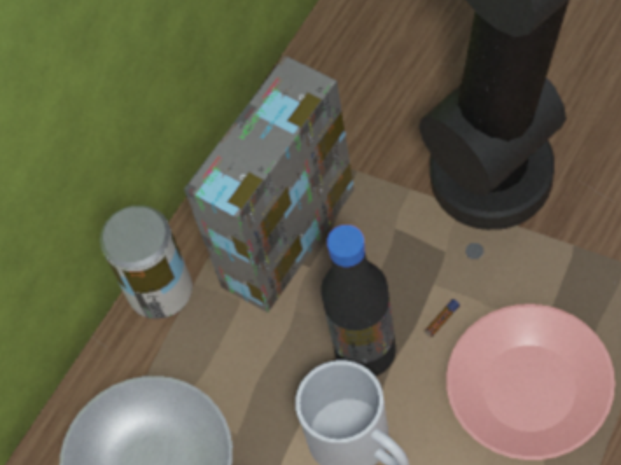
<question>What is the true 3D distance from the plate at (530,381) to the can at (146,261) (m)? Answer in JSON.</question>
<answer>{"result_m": 0.38}</answer>
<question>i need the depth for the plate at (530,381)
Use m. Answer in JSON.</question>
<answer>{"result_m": 1.36}</answer>
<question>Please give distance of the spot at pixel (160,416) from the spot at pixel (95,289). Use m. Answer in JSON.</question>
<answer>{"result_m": 0.50}</answer>
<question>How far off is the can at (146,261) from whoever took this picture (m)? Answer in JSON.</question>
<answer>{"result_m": 1.33}</answer>
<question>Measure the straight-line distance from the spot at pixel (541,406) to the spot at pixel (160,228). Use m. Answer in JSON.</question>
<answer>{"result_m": 0.39}</answer>
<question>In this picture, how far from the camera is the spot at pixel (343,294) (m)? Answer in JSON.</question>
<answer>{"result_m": 1.24}</answer>
